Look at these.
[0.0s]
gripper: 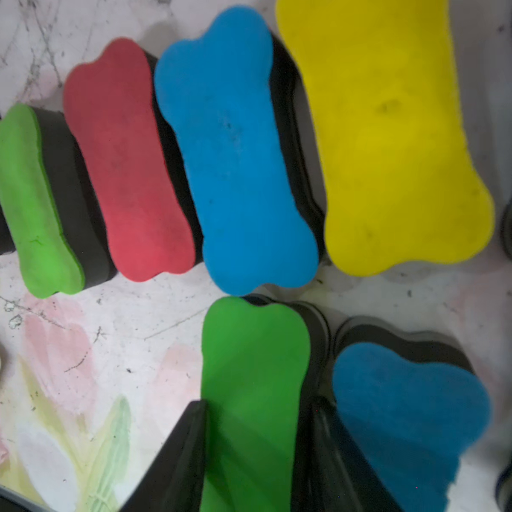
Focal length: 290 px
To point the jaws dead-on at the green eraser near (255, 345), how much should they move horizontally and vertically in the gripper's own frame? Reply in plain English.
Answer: Adjust 0.0 cm left and 2.4 cm up.
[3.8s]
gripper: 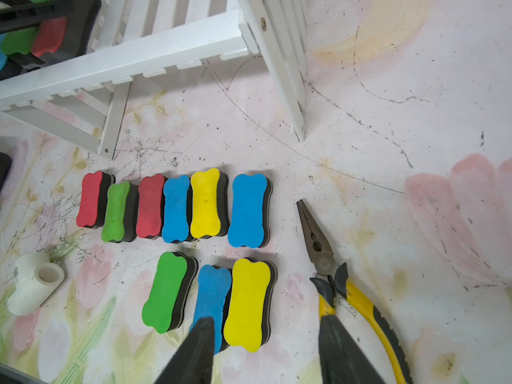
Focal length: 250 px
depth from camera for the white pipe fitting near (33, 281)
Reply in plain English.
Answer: It's 30.6 cm away.
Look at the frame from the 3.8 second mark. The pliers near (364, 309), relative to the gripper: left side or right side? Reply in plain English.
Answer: Right, that's it.
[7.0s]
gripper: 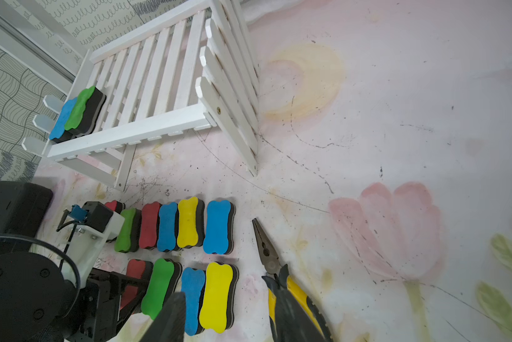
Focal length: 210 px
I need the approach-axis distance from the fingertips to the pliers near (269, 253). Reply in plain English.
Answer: Approx. 13.6 cm.
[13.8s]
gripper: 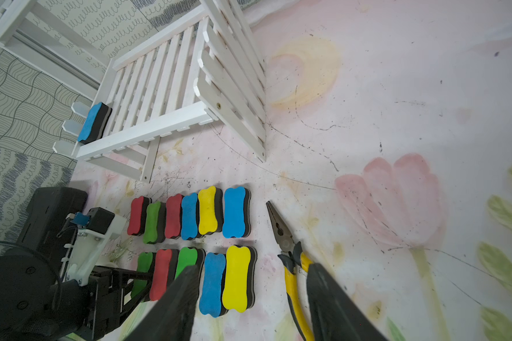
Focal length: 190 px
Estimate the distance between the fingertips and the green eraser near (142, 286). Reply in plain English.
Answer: Distance is 31.8 cm.
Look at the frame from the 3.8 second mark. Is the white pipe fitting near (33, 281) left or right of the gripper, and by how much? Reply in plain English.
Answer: Maybe 28.9 cm left.
